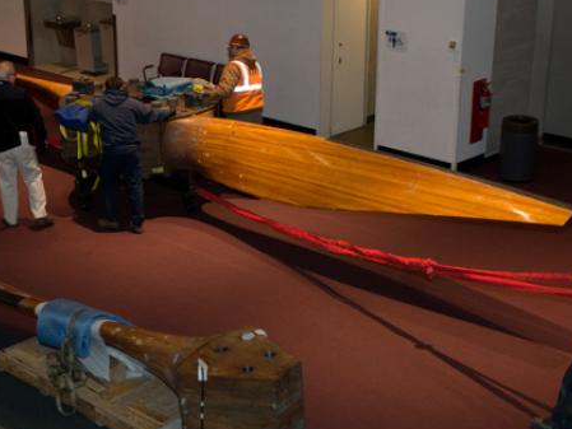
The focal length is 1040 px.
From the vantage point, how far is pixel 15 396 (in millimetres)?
7176

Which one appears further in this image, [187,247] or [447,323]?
[187,247]

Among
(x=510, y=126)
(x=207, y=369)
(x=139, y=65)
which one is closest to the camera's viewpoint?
(x=207, y=369)

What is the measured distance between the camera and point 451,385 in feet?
24.4

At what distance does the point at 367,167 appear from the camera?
9472 millimetres

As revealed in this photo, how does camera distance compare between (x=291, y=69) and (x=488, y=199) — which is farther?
(x=291, y=69)

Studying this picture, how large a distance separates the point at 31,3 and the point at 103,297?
30.3 feet

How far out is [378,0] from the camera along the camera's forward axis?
1339 centimetres

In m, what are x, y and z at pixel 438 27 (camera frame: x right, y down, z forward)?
(1.68, -2.05, 11.76)

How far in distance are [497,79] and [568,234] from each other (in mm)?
2636

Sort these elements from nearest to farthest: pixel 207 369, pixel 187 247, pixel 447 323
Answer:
pixel 207 369
pixel 447 323
pixel 187 247

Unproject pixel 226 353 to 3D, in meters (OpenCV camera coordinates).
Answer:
(-0.36, 0.84, 6.28)

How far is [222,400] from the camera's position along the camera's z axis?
6119 millimetres

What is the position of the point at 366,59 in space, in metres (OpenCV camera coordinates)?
(1.02, -1.97, 13.58)

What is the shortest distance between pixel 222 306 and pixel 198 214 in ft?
7.84

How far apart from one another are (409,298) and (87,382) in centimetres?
311

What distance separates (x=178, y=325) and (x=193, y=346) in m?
1.94

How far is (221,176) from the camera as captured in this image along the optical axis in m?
10.7

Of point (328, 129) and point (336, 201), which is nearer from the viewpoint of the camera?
point (336, 201)

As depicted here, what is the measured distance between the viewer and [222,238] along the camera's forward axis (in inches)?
405

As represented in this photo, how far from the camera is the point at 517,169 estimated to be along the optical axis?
39.1 feet

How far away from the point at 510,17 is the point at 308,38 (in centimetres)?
238

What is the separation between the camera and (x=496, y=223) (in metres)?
10.7
